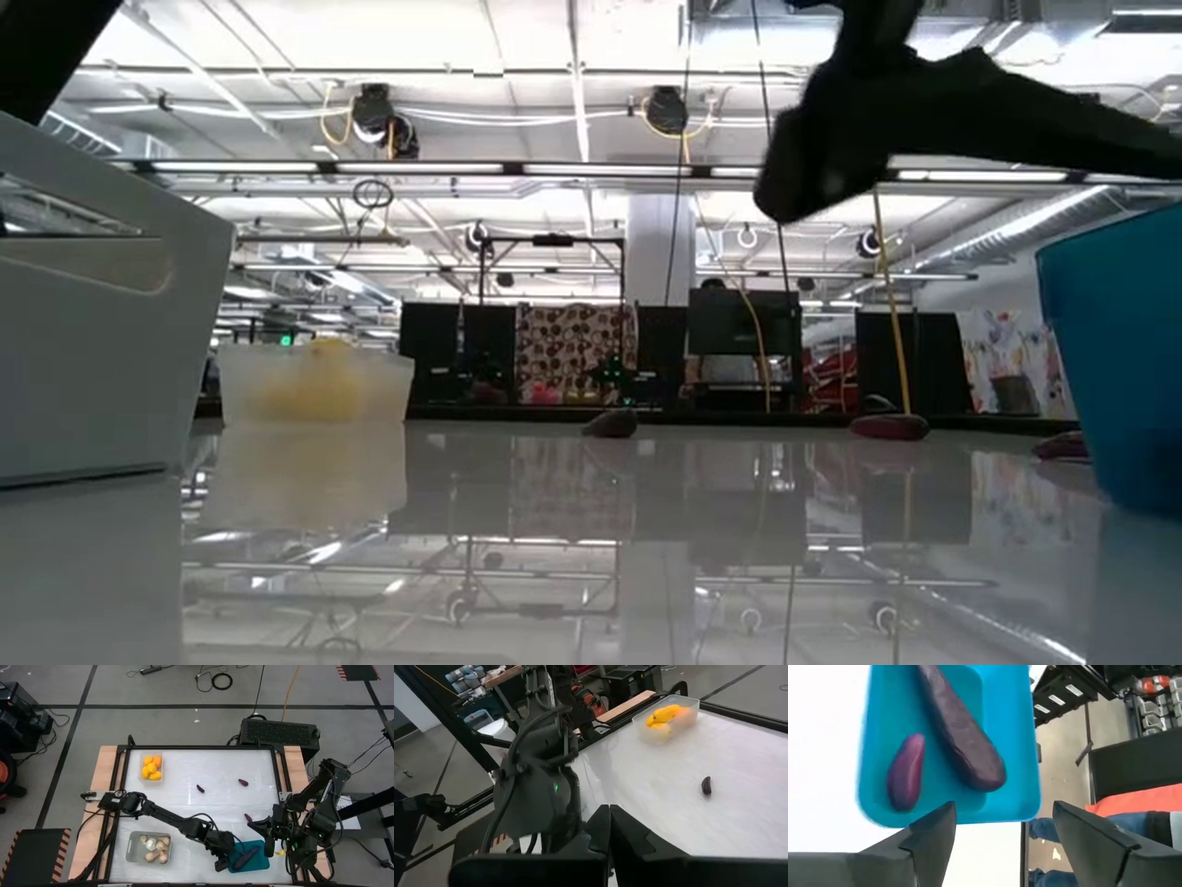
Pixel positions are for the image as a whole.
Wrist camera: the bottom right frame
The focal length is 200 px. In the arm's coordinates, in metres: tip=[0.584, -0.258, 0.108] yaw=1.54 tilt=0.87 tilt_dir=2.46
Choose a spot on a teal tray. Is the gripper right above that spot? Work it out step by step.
Teal tray: at (1003, 739)
Going straight down, the gripper lands at: (940, 823)
Error right in the picture ≈ 0.047 m
Error up in the picture ≈ 0.085 m
Picture right, in the arm's axes = (cos(yaw), sin(yaw)) = (cos(1.54), sin(1.54)) = (0.031, 1.000)
Picture up, in the arm's axes = (-sin(yaw), cos(yaw)) = (-1.000, 0.031)
Move = error right · picture right + error up · picture up = 0.047 · (0.031, 1.000) + 0.085 · (-1.000, 0.031) = (-0.084, 0.050) m
Target = tip + move = (0.584, -0.258) + (-0.084, 0.050) = (0.500, -0.208) m
Length of the move = √((-0.084)² + 0.050²) = 0.098 m
Lined up (within 0.02 m)? 0.098 ≥ 0.02, so no
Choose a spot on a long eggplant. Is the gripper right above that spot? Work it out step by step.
Long eggplant: at (963, 736)
Going straight down, the gripper lands at: (940, 823)
Error right in the picture ≈ -0.001 m
Error up in the picture ≈ 0.069 m
Picture right, in the arm's axes = (cos(yaw), sin(yaw)) = (cos(1.54), sin(1.54)) = (0.031, 1.000)
Picture up, in the arm's axes = (-sin(yaw), cos(yaw)) = (-1.000, 0.031)
Move = error right · picture right + error up · picture up = -0.001 · (0.031, 1.000) + 0.069 · (-1.000, 0.031) = (-0.069, 0.001) m
Target = tip + move = (0.584, -0.258) + (-0.069, 0.001) = (0.515, -0.257) m
Length of the move = √((-0.069)² + 0.001²) = 0.069 m
Lined up (within 0.02 m)? 0.069 ≥ 0.02, so no
